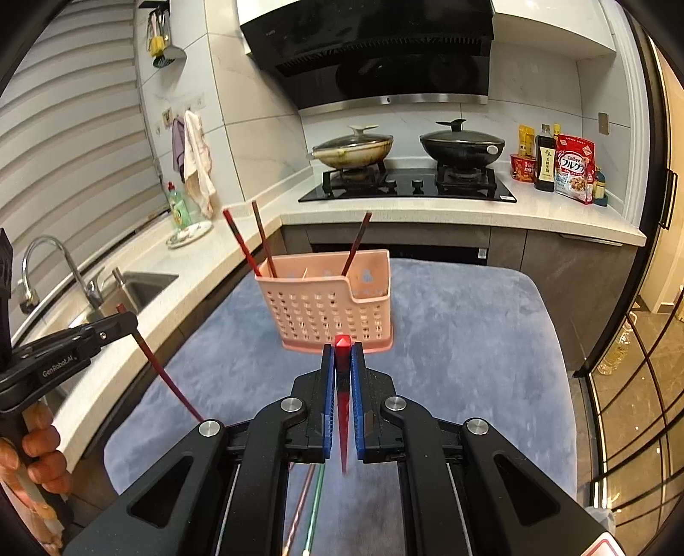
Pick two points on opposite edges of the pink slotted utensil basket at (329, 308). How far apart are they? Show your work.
Physical span ≈ 18.1 cm
Edges: (266, 304), (390, 300)
Span in pixels = √((390 − 266)² + (304 − 300)²) = 124 px
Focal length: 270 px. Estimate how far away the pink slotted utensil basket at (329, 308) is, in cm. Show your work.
Depth = focal length × physical span ÷ span in pixels = 270 × 18.1 ÷ 124 = 39.4 cm
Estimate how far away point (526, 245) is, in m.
0.656
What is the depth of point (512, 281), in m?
0.485
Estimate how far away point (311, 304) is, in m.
0.364
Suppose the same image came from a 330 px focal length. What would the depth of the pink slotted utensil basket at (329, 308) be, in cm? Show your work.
Depth = focal length × physical span ÷ span in pixels = 330 × 18.1 ÷ 124 = 48.2 cm
